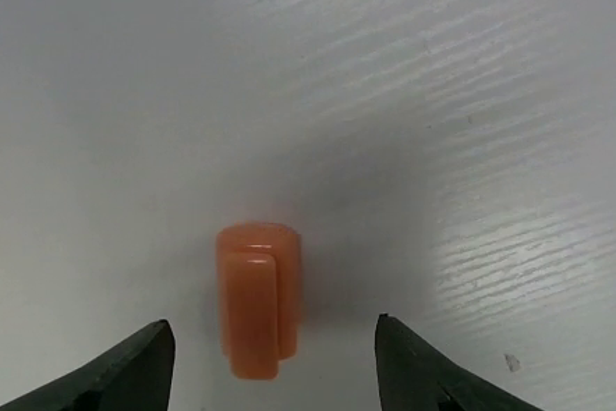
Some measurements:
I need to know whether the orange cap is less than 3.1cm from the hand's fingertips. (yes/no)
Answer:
yes
